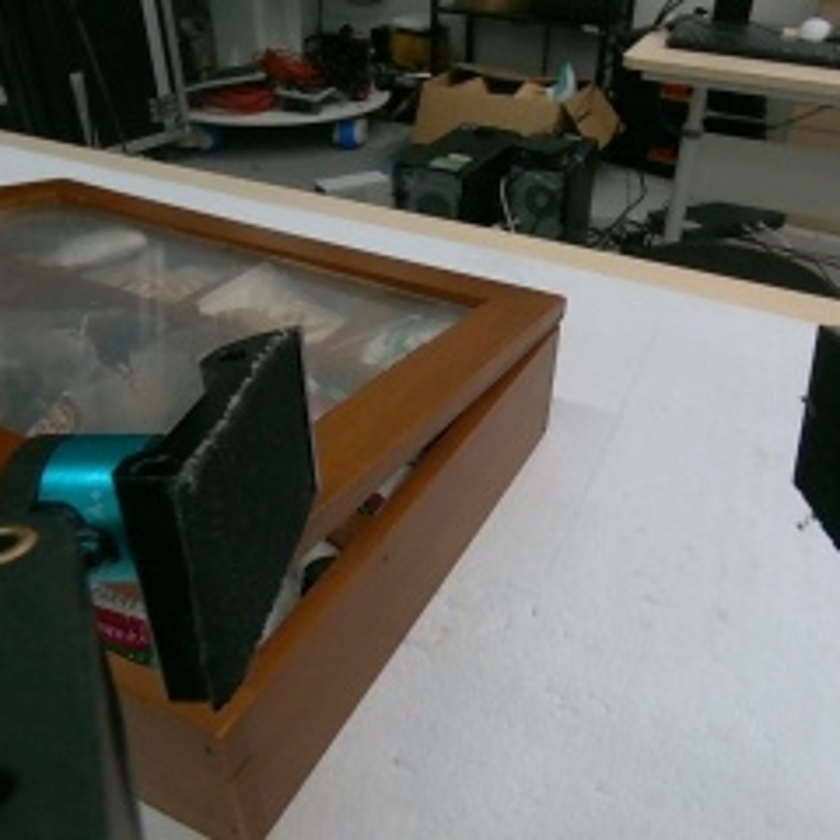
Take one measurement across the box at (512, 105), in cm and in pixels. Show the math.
Real size ≈ 63.6 cm
Endpoints: (422, 104), (611, 108)
Size in pixels = √((611 - 422)² + (108 - 104)²) = 189 px
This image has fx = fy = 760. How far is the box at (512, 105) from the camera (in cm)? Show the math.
Depth = focal length · real size / size in pixels = 760 · 63.6 / 189 = 255.7 cm
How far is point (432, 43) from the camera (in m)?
3.04
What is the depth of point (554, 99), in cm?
236.6
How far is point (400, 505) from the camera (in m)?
0.20
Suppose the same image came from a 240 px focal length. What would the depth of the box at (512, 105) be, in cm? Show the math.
Depth = focal length · real size / size in pixels = 240 · 63.6 / 189 = 80.8 cm
